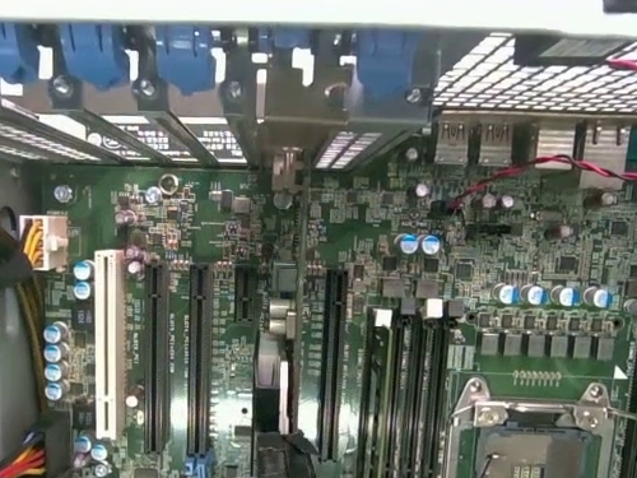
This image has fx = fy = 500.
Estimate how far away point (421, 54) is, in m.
0.111
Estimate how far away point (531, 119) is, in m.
0.187
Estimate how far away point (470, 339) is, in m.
0.231
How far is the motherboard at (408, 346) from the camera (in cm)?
23.3
